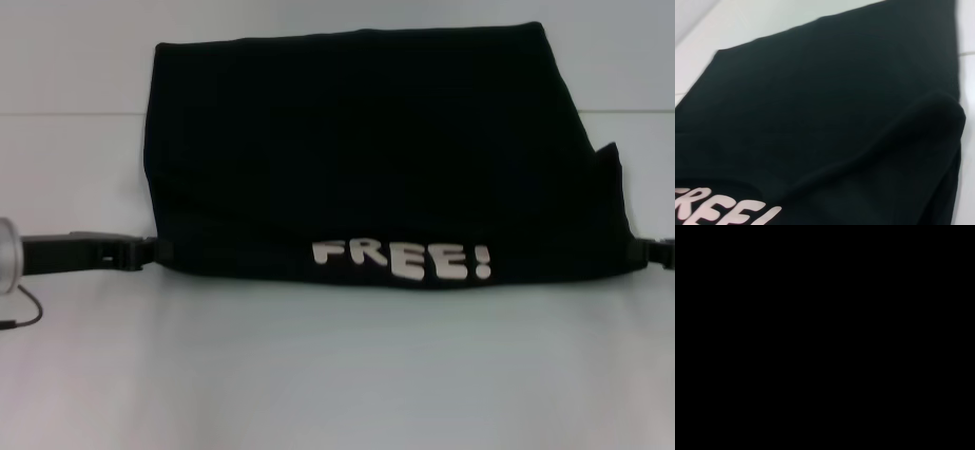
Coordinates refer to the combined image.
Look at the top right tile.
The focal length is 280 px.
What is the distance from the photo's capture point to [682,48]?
826mm

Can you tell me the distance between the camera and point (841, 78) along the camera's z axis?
39.8 centimetres

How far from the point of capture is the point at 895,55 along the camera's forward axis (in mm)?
382

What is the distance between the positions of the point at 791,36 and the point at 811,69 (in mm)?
142

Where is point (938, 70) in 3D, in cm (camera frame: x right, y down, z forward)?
(12.8, -5.0, 33.2)

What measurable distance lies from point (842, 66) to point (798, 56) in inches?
4.27

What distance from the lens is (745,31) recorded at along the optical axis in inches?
27.36

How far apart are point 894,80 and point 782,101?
168 millimetres

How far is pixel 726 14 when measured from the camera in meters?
0.858

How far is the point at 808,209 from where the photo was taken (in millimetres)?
272

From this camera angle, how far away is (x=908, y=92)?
1.076ft

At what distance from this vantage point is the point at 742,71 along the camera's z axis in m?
0.540

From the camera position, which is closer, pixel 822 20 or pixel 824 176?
pixel 824 176

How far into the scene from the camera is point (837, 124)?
340 mm

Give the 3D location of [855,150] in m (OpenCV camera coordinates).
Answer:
(0.029, 0.040, 0.302)

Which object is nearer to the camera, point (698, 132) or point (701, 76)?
point (698, 132)

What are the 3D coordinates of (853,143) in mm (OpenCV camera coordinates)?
(27, 33, 311)

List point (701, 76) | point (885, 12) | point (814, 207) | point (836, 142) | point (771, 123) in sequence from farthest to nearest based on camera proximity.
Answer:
point (701, 76) > point (885, 12) > point (771, 123) > point (836, 142) > point (814, 207)

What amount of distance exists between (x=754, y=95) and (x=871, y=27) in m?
0.220

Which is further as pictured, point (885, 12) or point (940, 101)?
point (885, 12)

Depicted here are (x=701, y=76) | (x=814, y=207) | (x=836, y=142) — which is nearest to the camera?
(x=814, y=207)

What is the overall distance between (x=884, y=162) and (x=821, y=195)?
6.9 cm

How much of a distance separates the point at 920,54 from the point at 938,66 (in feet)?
0.118
